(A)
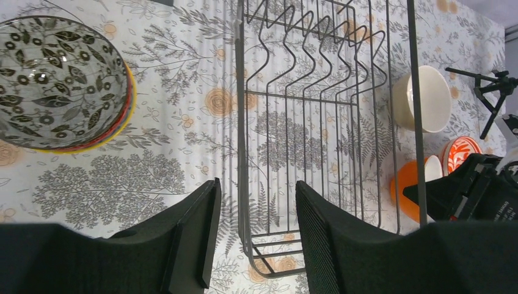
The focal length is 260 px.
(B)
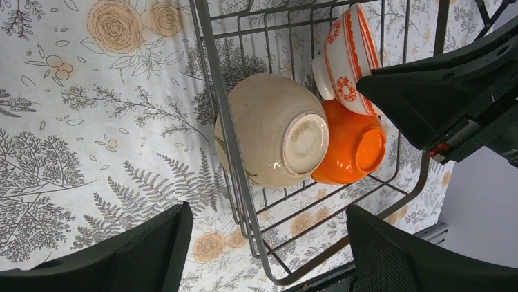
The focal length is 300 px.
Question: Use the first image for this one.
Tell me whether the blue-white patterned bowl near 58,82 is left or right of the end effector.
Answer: left

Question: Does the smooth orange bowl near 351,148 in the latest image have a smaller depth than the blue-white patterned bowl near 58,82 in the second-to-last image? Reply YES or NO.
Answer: NO

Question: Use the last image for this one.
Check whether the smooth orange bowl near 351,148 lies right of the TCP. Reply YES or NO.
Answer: YES

